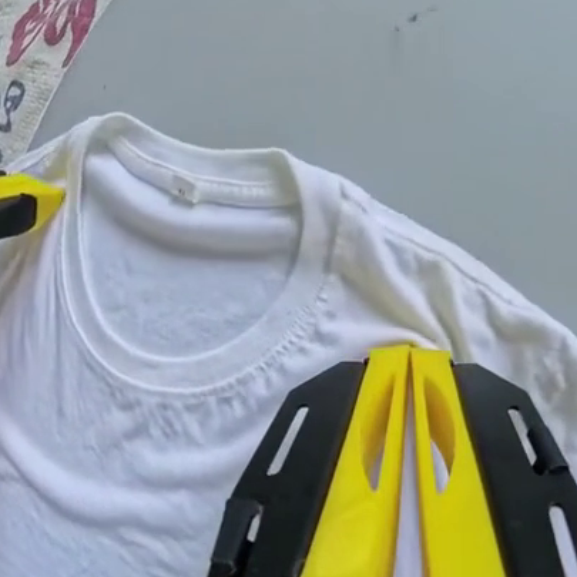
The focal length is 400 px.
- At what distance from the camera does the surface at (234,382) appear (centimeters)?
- Roughly 23.1 cm
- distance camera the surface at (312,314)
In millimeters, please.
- Roughly 217 mm
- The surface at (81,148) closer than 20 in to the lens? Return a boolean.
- True
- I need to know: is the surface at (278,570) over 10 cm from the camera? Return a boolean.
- False
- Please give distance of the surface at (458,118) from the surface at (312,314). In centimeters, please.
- Roughly 13.9 cm
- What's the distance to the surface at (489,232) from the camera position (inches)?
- Roughly 7.6 in
